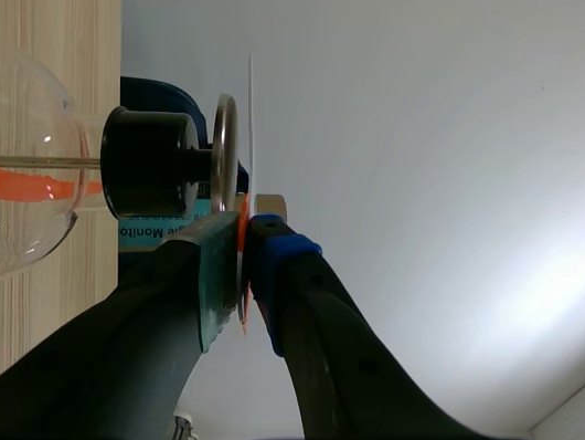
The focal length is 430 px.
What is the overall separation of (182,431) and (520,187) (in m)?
1.766

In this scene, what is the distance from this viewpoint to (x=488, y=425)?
2392 mm

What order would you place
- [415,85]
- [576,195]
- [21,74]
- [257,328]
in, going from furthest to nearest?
[257,328], [576,195], [415,85], [21,74]

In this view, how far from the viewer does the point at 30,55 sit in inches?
11.77

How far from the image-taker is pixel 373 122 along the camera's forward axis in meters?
1.012

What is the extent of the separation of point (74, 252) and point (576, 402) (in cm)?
244.9

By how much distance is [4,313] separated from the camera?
0.270 m

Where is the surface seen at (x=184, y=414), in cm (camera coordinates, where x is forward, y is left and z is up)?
(211.9, 53.2, -95.8)

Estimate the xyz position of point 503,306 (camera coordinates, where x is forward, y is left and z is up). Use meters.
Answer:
(1.565, -0.764, -0.314)

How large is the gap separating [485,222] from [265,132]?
2.312ft

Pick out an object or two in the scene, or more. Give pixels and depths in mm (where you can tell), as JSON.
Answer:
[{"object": "disc", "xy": [248, 110]}, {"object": "stopper", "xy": [148, 160], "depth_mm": 134}, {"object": "metal plate", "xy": [225, 154], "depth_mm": 131}]

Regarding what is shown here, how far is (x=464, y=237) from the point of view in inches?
51.37

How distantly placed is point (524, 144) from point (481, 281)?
1.832ft

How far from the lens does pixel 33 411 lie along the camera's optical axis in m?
0.053

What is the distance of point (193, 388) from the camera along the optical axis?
79.53 inches

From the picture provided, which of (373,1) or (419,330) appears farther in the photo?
(419,330)

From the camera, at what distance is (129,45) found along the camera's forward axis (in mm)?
850

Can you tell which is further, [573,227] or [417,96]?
[573,227]
